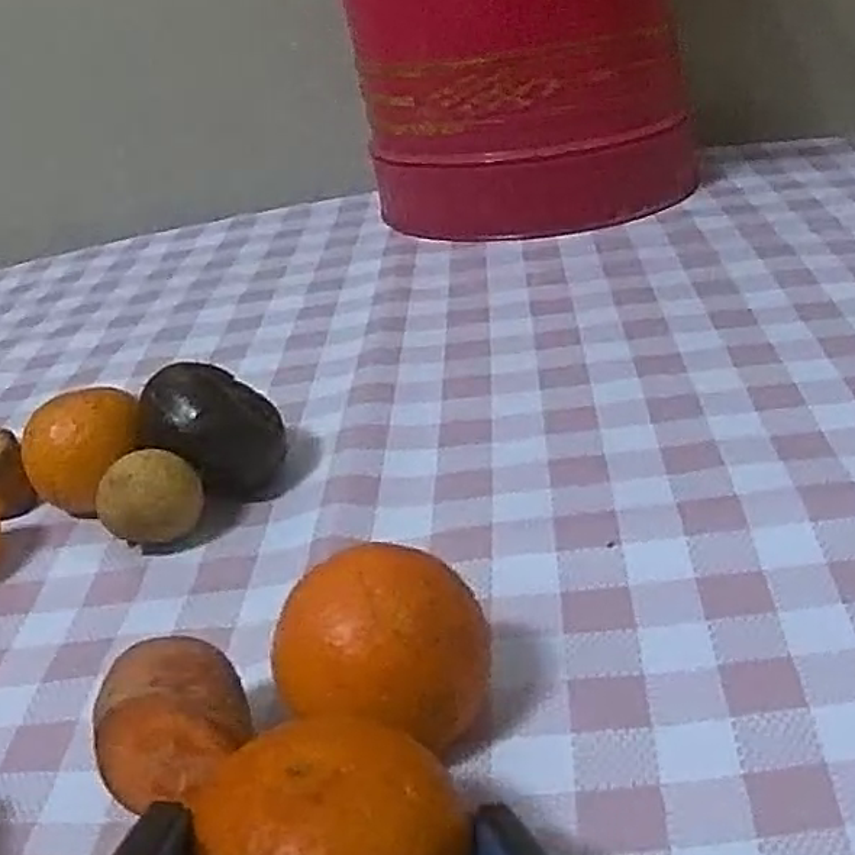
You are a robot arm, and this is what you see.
Q: Is the left half of the image free of the bright orange at [80, 431]?
A: no
Q: Moving the round orange at [329, 829] only sideways to close the gap with the dark fruit at [200, 410], does it go right or left?
A: left
Q: To stop the dark fruit at [200, 410] from being pushed sideways into the round orange at [329, 829], which side of the dark fruit at [200, 410] should a stopper go on, right or left, as the camera sees it?
A: right
Q: Which direction should the bright orange at [80, 431] be pushed, away from the camera or toward the camera, so it ends up the same distance from the lens as the round orange at [329, 829]?
A: toward the camera
Q: If we cropped this photo down to only its right half, would the bright orange at [80, 431] still be in it?
A: no
